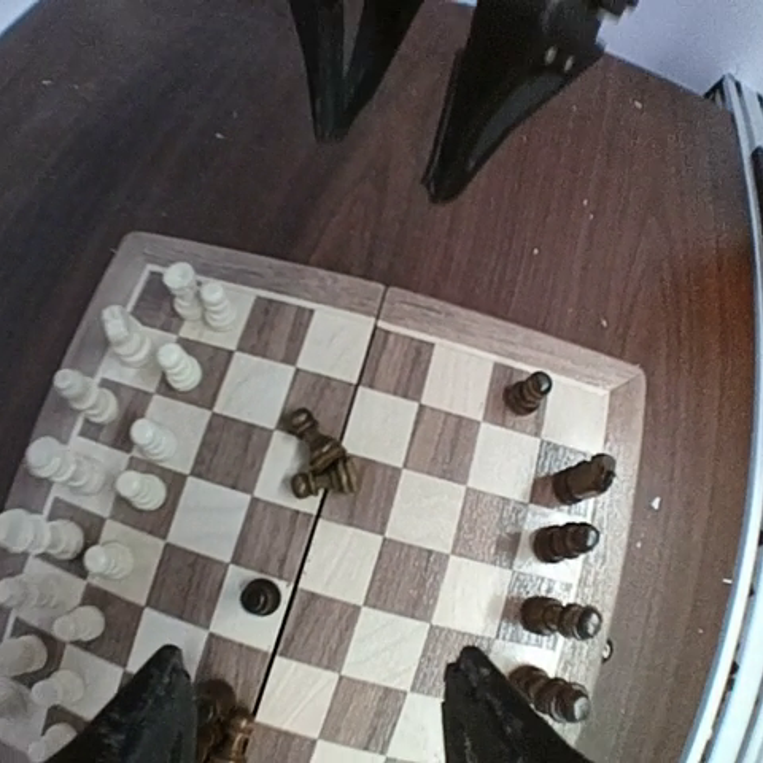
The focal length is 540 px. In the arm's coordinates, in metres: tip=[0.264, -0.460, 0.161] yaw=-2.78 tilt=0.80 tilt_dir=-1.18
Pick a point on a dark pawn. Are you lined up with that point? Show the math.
Dark pawn: at (523, 396)
Spot straight below the gripper: (327, 633)
Offset right in the image ≈ 0.086 m
Offset up in the image ≈ 0.098 m
Image right, in the arm's axes = (cos(yaw), sin(yaw)) = (cos(-2.78), sin(-2.78)) = (-0.935, -0.354)
Image up, in the arm's axes = (-sin(yaw), cos(yaw)) = (0.354, -0.935)
Move = offset right × image right + offset up × image up = 0.086 × (-0.935, -0.354) + 0.098 × (0.354, -0.935) = (-0.046, -0.122) m
Goal = tip + move = (0.264, -0.460) + (-0.046, -0.122) = (0.218, -0.582) m
Distance to move = √((-0.046)² + (-0.122)²) = 0.130 m
Lined up (within 0.02 m)? 0.130 ≥ 0.02, so no
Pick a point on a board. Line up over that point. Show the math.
Board: at (417, 565)
Spot straight below the gripper: (327, 633)
Offset right in the image ≈ 0.038 m
Offset up in the image ≈ 0.029 m
Image right, in the arm's axes = (cos(yaw), sin(yaw)) = (cos(-2.78), sin(-2.78)) = (-0.935, -0.354)
Image up, in the arm's axes = (-sin(yaw), cos(yaw)) = (0.354, -0.935)
Move = offset right × image right + offset up × image up = 0.038 × (-0.935, -0.354) + 0.029 × (0.354, -0.935) = (-0.025, -0.041) m
Goal = tip + move = (0.264, -0.460) + (-0.025, -0.041) = (0.239, -0.501) m
Distance to move = √((-0.025)² + (-0.041)²) = 0.048 m
Lined up before the move (within 0.02 m)? 0.048 ≥ 0.02, so no
